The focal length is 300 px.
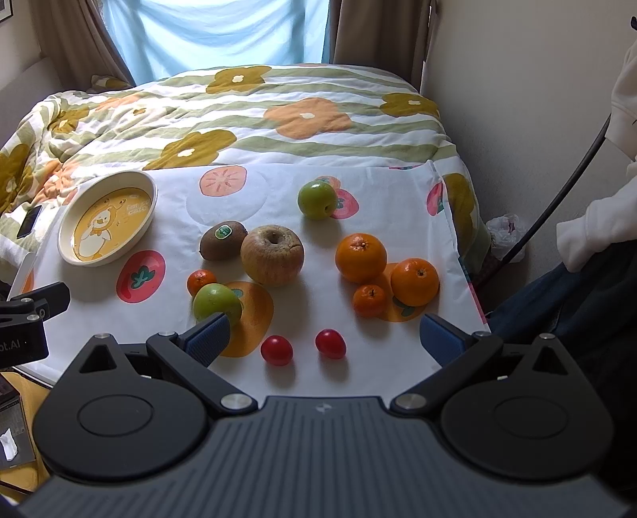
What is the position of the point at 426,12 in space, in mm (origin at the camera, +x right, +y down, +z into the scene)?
(497, -1112, 1020)

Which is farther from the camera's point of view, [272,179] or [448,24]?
[448,24]

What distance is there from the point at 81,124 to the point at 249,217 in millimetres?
1167

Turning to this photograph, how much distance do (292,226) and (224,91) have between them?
956 mm

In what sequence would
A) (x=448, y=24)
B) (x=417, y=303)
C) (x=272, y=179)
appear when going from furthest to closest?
(x=448, y=24) → (x=272, y=179) → (x=417, y=303)

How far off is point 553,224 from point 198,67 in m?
1.811

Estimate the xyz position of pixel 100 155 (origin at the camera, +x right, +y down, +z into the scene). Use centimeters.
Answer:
(-81.1, -33.2, 82.8)

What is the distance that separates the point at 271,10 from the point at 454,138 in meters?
1.144

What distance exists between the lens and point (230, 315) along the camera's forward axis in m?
0.296

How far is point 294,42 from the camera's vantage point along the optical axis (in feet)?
4.434

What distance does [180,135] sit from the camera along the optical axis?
879mm

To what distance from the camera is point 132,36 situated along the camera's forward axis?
1110 millimetres

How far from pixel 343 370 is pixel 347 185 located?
0.943 ft

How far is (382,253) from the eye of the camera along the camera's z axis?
1.112 feet

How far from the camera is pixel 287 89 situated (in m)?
1.045

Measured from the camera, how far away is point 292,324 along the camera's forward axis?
326mm

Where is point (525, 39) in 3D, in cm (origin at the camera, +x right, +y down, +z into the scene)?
(60.7, -61.5, 55.7)

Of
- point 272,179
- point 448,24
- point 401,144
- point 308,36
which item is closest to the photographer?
point 272,179

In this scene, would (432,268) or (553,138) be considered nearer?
(432,268)

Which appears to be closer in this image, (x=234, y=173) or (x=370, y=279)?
(x=370, y=279)

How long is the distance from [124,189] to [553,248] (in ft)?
3.294

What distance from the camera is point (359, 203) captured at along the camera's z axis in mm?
444

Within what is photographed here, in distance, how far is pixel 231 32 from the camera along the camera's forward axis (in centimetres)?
124.9
